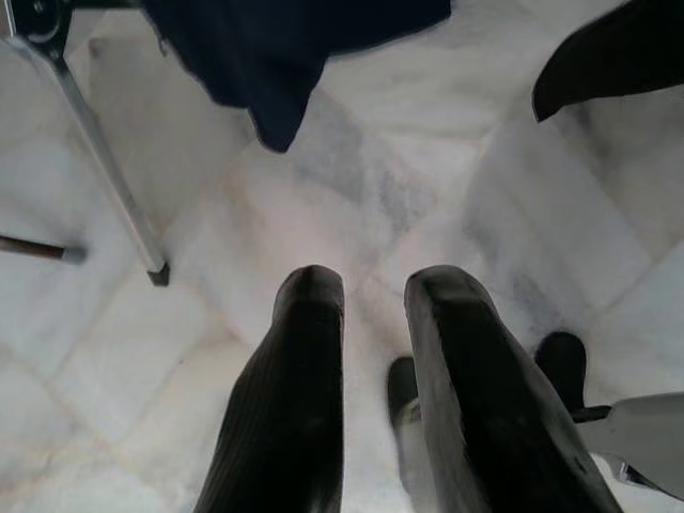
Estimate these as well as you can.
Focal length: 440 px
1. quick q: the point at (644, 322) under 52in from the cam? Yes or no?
Yes.
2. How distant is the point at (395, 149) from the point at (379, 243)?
They're about 6in apart.
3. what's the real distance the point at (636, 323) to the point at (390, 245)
Somewhere around 14in.
